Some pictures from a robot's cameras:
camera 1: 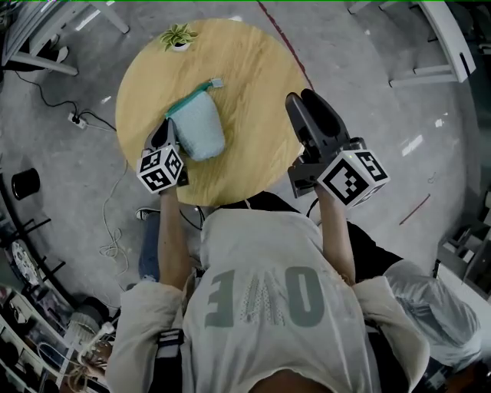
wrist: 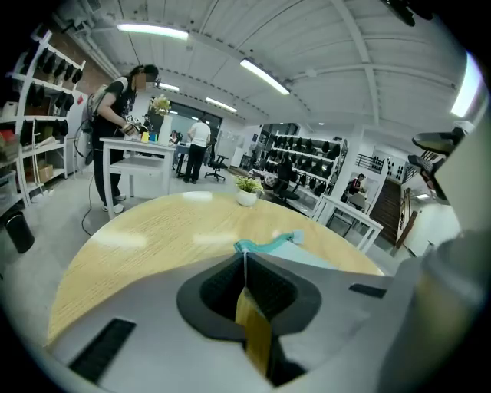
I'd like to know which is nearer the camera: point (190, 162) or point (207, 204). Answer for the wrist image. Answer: point (207, 204)
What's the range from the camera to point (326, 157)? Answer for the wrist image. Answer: approximately 7.2 feet
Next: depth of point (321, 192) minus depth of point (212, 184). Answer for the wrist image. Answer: approximately -2.1 feet
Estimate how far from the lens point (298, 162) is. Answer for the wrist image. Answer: approximately 8.7 feet
